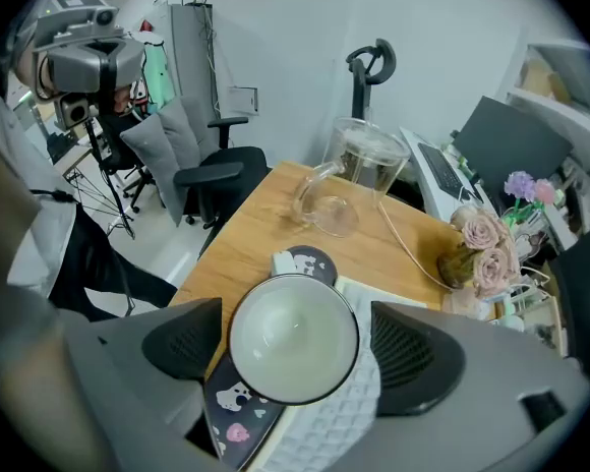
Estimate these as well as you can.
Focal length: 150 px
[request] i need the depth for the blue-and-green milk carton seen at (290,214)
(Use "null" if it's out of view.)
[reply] null
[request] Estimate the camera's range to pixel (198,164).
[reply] approx. 63.5 centimeters
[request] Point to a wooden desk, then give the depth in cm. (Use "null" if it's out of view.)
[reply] (247,244), 22.6 centimeters
